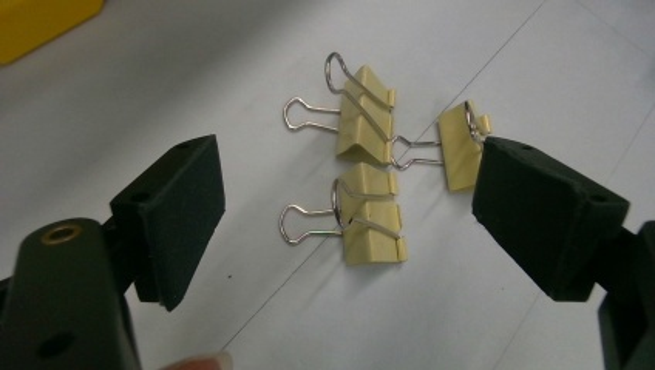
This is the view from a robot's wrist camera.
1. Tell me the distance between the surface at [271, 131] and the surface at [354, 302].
about 8.8 centimeters
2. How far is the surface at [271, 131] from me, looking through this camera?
about 16.3 centimeters
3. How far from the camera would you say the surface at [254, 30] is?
about 17.9 centimeters
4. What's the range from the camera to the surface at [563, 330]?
about 15.5 centimeters
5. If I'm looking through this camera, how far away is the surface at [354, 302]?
about 14.5 centimeters
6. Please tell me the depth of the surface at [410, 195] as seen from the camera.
about 16.4 centimeters
